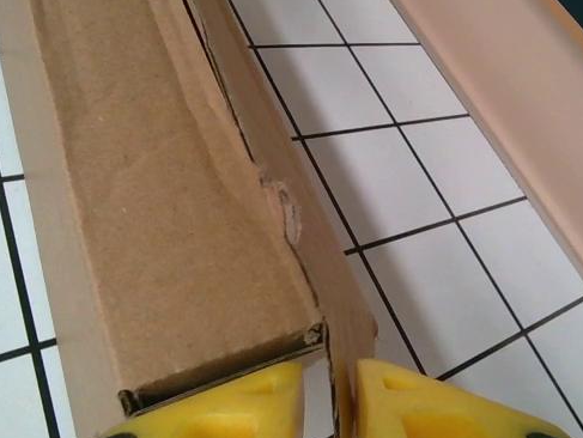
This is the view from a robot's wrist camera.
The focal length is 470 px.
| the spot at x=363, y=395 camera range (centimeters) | 7.6 |
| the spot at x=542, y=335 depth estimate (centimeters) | 34.6 |
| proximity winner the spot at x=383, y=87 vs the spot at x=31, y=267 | spot at x=31, y=267 |
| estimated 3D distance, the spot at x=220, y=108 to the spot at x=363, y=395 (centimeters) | 8.5 |
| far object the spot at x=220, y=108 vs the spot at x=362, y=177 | spot at x=362, y=177 |
